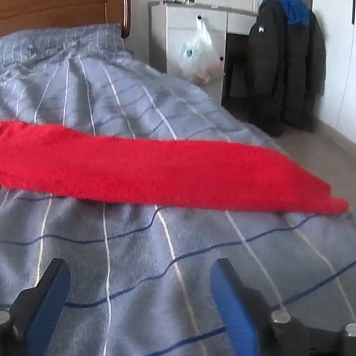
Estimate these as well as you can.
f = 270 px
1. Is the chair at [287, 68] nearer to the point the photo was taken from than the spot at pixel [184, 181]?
nope
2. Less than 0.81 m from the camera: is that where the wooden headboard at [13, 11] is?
nope
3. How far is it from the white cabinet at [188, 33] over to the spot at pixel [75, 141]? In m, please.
1.543 m
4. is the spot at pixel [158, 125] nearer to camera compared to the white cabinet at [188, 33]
yep
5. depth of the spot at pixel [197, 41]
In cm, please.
157.1 cm
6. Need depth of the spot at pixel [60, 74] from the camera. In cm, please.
64.0 cm
